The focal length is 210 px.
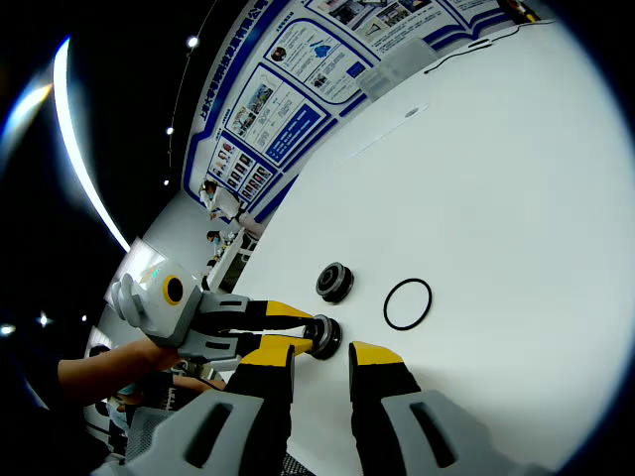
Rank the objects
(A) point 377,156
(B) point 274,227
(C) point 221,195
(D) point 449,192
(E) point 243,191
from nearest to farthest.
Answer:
1. (D) point 449,192
2. (A) point 377,156
3. (B) point 274,227
4. (C) point 221,195
5. (E) point 243,191

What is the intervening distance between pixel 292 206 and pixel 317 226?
329 mm

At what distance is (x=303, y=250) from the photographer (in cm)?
38.9

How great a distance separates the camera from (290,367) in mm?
77

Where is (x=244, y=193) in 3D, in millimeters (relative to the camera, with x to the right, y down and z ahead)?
(-1356, -918, 3450)

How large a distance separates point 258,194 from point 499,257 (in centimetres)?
359.2

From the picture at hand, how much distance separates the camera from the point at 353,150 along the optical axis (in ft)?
1.775

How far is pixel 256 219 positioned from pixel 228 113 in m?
2.168

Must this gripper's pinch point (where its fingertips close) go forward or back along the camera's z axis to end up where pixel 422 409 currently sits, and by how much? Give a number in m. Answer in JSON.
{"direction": "back", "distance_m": 0.076}

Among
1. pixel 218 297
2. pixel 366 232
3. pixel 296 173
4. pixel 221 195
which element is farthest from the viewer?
pixel 296 173

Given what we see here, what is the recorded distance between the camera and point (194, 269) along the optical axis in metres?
3.561

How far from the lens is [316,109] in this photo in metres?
1.968

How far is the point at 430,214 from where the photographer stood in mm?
185

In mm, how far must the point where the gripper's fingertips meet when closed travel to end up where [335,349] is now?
63

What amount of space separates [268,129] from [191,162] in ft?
6.034

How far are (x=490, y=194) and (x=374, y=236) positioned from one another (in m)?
0.139

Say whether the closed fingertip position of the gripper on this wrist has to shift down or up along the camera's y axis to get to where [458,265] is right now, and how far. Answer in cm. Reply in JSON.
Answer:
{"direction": "up", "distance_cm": 4.7}

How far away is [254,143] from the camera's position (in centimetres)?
253.8

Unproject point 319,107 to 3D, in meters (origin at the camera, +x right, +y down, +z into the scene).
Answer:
(-0.018, -1.510, 1.935)

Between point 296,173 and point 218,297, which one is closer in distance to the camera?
point 218,297

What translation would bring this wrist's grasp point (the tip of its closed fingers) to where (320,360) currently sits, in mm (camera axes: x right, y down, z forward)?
(-5, 50, 58)

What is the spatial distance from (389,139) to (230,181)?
3475 mm

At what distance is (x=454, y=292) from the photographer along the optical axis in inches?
4.82

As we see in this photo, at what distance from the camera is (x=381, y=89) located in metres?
0.788

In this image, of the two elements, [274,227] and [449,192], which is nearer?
[449,192]

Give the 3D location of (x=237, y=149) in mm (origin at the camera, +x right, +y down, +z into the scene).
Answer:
(-1233, -1422, 2679)

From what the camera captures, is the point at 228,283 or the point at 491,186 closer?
the point at 491,186
